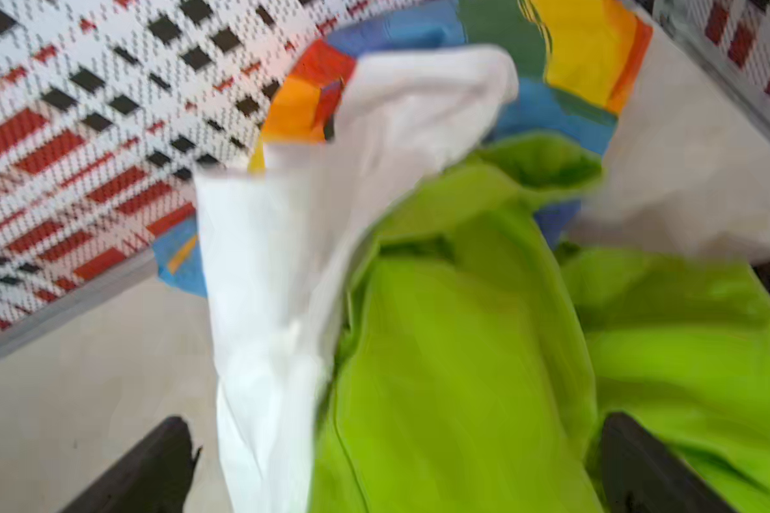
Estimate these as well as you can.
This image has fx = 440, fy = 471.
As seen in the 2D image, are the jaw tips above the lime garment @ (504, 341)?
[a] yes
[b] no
[b]

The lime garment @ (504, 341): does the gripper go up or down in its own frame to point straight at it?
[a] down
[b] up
[a]

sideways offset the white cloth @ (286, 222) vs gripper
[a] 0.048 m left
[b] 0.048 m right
[a]

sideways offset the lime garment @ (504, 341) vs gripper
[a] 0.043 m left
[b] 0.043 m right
[b]

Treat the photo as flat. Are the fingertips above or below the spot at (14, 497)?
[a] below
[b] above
[b]

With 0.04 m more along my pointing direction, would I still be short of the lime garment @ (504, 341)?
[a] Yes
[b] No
[a]

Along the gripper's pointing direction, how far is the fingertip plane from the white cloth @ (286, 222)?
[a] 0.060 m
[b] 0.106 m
[b]

